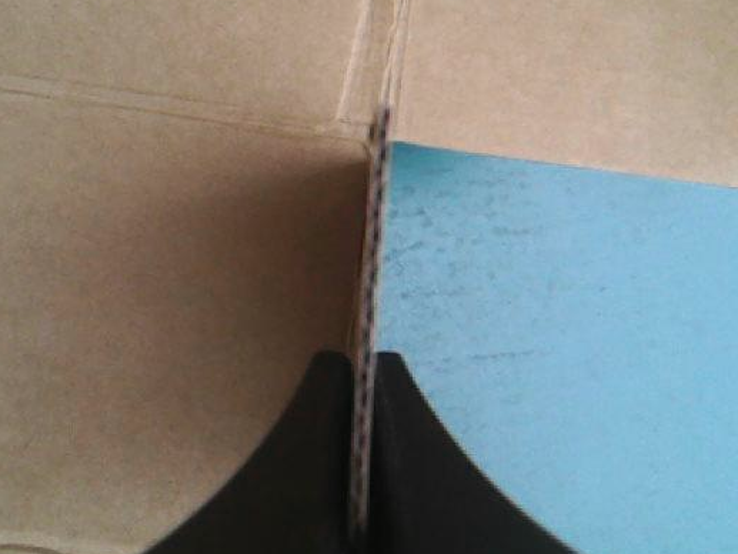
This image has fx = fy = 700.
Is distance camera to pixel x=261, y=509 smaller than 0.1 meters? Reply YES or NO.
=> YES
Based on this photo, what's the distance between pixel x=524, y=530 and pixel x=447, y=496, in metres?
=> 0.009 meters
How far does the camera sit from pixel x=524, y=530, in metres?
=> 0.074 meters
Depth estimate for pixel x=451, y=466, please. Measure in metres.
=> 0.086 meters
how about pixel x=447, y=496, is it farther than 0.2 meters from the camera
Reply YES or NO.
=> NO
